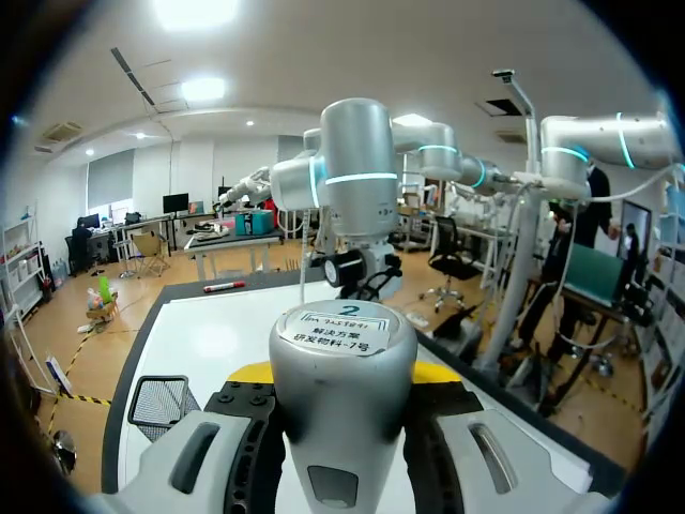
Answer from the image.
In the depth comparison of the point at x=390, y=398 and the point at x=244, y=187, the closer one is the point at x=390, y=398.
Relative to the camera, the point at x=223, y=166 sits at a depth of 4.10m.
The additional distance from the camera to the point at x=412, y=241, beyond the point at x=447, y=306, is 2.29m.
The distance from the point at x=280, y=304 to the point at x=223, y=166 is 4.91m.
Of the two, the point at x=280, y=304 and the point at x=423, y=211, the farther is the point at x=423, y=211.
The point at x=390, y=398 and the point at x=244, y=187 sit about 1.70m from each other.
